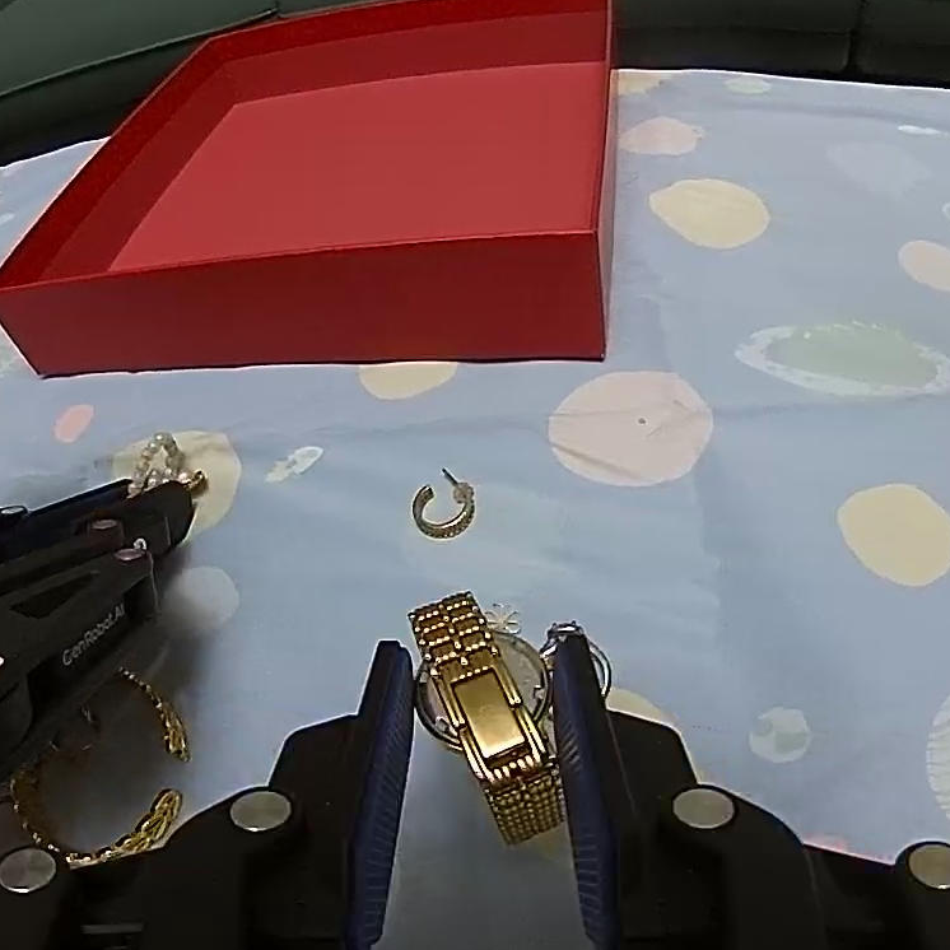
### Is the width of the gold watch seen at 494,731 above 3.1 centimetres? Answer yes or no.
no

